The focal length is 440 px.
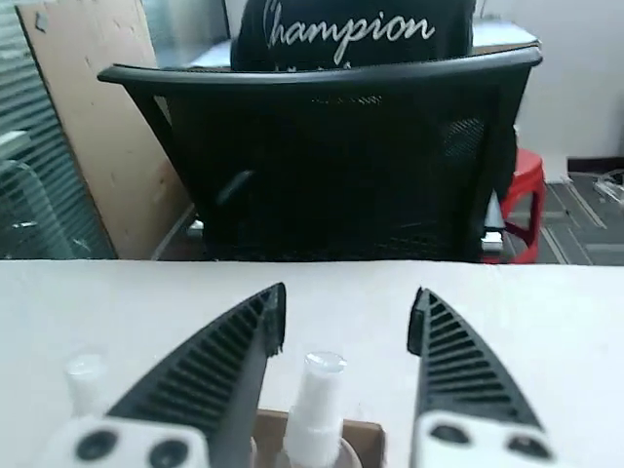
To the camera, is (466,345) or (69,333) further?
(69,333)

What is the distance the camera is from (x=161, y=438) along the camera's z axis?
0.238 feet

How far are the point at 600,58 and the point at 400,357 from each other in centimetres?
189.6

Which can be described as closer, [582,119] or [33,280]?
[33,280]

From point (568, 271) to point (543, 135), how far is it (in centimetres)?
165.2

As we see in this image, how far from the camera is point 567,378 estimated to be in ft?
1.330

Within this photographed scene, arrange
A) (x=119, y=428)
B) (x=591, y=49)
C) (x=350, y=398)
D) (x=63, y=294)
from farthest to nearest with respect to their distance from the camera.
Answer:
(x=591, y=49)
(x=63, y=294)
(x=350, y=398)
(x=119, y=428)

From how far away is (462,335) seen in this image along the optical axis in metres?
0.104

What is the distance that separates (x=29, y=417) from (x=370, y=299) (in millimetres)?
361

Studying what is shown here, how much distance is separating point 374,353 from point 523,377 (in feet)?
0.455

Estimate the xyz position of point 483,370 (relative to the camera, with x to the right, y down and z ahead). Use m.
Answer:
(0.034, 0.028, 0.091)

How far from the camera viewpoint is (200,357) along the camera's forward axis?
0.320 feet

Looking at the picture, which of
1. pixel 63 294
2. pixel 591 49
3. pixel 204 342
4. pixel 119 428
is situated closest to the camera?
pixel 119 428

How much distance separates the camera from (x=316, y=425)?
0.262 m

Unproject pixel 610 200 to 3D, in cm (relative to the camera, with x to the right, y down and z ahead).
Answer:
(125.8, -14.7, 190.2)

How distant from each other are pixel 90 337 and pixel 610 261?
1.671 metres

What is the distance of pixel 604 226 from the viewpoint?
68.49 inches

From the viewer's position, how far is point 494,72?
494 mm

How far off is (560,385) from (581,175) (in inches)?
80.29

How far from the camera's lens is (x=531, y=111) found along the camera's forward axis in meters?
1.918

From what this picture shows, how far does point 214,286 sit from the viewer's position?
1.847ft

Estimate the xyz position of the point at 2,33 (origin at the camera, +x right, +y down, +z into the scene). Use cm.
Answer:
(-56.6, -35.9, 77.6)

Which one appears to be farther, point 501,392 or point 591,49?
point 591,49
